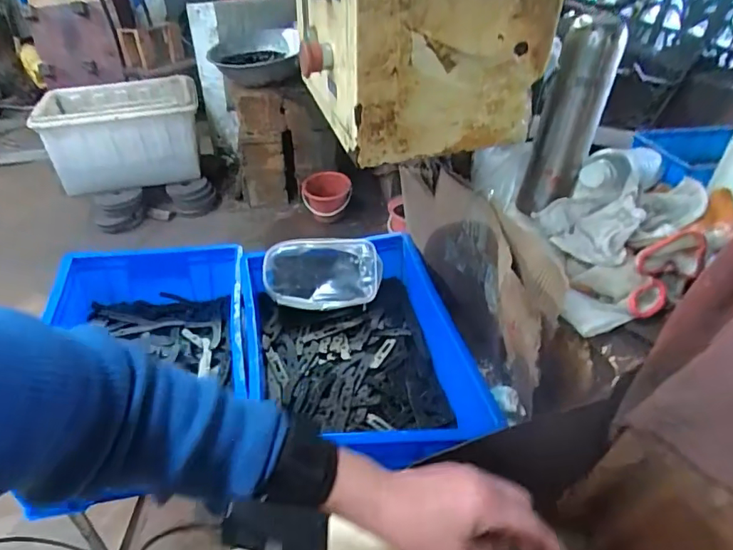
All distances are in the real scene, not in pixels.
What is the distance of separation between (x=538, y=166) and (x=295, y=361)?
440 millimetres

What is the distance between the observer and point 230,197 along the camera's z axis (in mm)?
2310

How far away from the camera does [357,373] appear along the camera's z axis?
2.458 ft

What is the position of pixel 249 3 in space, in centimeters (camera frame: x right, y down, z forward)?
(-53.6, -123.8, 220.6)

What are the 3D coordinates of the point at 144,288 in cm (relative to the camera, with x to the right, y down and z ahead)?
(-40.6, 2.4, 86.9)

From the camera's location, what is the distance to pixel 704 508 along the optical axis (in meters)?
0.405

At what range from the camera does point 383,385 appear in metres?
0.736

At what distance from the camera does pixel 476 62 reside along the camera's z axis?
1.614 feet

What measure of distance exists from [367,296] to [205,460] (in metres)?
0.534

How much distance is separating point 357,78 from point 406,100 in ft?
0.175

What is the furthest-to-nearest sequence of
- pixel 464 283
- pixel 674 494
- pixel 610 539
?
pixel 464 283
pixel 610 539
pixel 674 494

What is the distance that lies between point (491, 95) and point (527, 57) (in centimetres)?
4.6

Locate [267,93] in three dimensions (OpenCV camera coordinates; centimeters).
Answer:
(-43.3, -78.5, 210.3)

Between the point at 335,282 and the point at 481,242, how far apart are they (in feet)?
0.892

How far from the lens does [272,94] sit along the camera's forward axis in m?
2.103

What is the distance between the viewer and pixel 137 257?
0.840 meters

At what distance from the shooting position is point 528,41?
48.7 cm

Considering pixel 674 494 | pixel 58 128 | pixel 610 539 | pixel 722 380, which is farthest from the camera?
pixel 58 128

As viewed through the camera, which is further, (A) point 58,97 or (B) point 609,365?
(A) point 58,97

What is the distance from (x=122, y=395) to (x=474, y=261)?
19.71 inches

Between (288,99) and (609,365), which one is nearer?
(609,365)

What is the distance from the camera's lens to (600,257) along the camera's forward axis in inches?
21.92

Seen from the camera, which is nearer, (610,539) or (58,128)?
(610,539)
